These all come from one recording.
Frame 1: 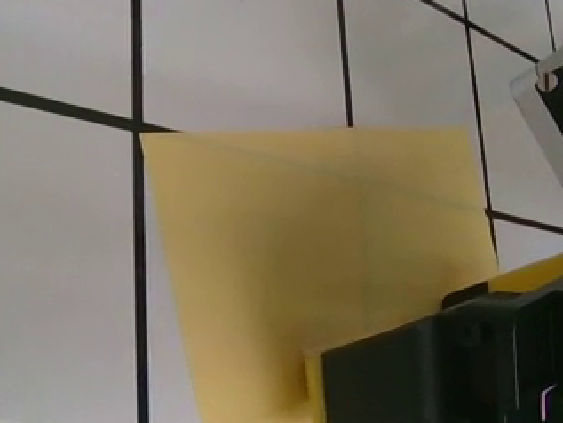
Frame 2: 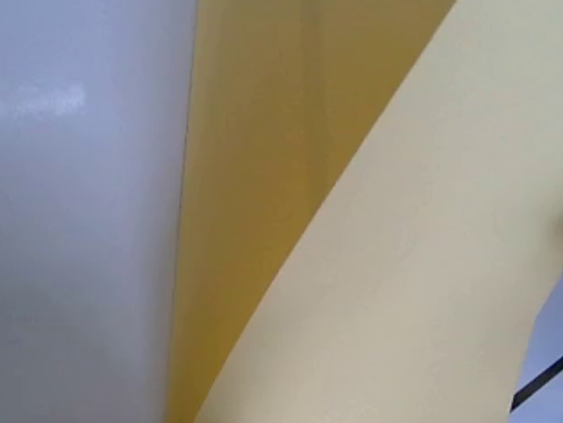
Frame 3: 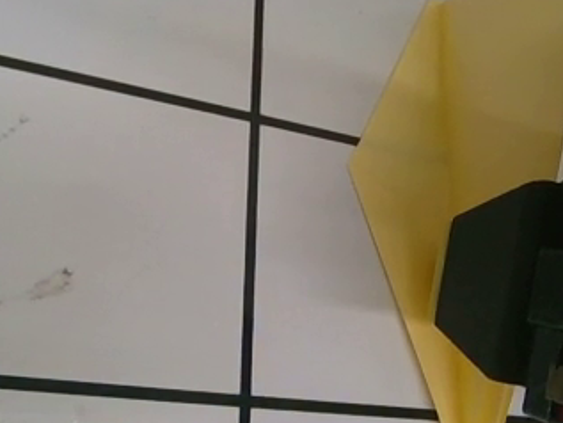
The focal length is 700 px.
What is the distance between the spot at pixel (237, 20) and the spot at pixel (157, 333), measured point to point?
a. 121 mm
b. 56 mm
a
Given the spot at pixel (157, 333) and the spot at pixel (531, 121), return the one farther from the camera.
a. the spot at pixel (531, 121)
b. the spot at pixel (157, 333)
a
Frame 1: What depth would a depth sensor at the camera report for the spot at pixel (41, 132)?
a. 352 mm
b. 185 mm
b
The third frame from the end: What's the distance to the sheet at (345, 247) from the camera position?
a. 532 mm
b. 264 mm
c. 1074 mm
b
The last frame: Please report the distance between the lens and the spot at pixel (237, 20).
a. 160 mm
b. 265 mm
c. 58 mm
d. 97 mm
b
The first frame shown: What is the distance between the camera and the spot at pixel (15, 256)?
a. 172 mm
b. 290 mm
a
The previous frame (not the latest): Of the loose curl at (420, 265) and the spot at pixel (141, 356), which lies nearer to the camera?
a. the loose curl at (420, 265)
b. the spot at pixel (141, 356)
b
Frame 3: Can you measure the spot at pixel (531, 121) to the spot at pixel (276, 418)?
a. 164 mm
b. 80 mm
a
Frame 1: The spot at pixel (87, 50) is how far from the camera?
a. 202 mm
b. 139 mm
a
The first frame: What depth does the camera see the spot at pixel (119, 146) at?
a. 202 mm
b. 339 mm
a
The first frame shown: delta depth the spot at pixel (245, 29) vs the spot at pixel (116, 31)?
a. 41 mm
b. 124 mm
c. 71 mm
a
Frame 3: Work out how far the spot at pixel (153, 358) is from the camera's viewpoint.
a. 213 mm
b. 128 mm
a
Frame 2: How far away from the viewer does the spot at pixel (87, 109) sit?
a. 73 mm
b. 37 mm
a
